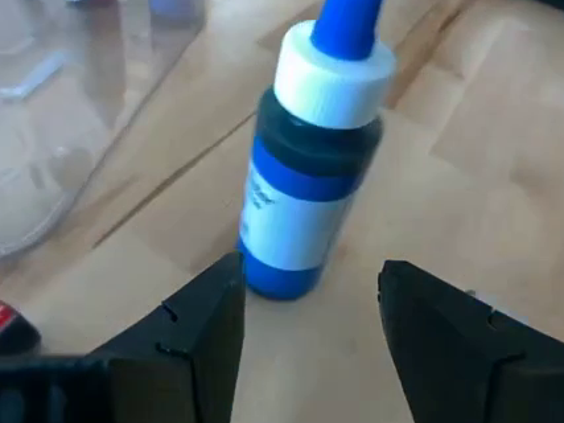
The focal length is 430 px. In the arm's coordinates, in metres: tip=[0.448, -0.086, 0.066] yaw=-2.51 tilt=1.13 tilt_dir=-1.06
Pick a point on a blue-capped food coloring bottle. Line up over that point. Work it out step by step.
Blue-capped food coloring bottle: pixel (307, 183)
Where the gripper would land: (271, 357)
Error right in the image ≈ -0.005 m (as if seen from straight overhead; perspective puts the point's pixel right of the landing spot)
Error up in the image ≈ 0.020 m
Image right, in the arm's axes = (cos(yaw), sin(yaw)) = (cos(-2.51), sin(-2.51)) = (-0.807, -0.590)
Image up, in the arm's axes = (-sin(yaw), cos(yaw)) = (0.590, -0.807)
Move = error right * image right + error up * image up = -0.005 * (-0.807, -0.590) + 0.020 * (0.590, -0.807) = (0.016, -0.013) m
Target = tip + move = (0.448, -0.086) + (0.016, -0.013) = (0.464, -0.099) m
Length of the move = sqrt(0.016^2 + (-0.013)^2) = 0.021 m
Already lined up (within 0.02 m)? 0.021 >= 0.02, so no
